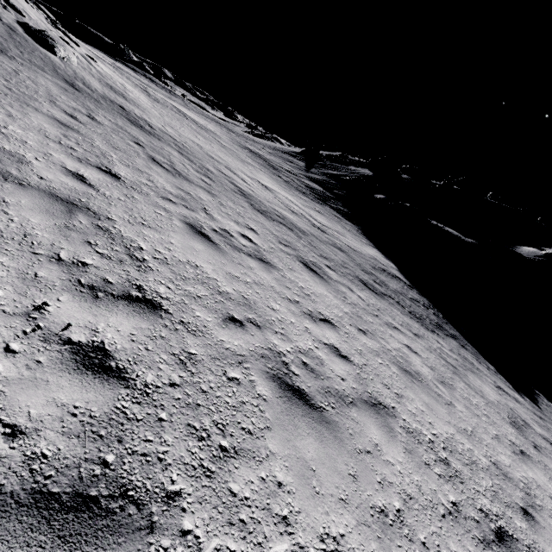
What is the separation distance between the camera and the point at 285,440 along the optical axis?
305 cm

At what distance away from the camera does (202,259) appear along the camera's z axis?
5340mm

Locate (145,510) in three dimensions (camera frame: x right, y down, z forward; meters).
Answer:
(-0.90, 1.62, 1.91)

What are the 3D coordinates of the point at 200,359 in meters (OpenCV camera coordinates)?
(-0.90, 0.99, 3.28)

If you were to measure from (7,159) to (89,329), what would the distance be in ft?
11.6

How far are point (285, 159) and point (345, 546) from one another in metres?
42.8

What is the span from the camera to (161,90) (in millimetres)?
47562

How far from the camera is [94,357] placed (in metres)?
2.56

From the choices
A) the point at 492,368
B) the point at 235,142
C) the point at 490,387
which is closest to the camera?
the point at 490,387

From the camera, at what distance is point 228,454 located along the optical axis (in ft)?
8.36

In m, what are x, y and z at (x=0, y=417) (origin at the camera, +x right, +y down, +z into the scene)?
(-1.86, 0.96, 1.86)

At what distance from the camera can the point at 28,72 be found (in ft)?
27.3

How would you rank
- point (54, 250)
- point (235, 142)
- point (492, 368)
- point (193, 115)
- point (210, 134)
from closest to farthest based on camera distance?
point (54, 250) → point (492, 368) → point (210, 134) → point (235, 142) → point (193, 115)

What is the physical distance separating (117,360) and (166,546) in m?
1.53

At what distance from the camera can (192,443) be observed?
2447 mm

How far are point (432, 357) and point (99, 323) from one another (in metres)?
9.47

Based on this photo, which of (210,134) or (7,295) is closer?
(7,295)

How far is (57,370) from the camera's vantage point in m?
2.29

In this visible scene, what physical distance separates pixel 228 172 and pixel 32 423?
1501 cm

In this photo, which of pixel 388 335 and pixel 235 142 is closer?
pixel 388 335

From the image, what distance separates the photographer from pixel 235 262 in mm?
6098

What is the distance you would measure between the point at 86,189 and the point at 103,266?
2219mm

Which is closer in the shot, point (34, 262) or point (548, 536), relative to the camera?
point (34, 262)
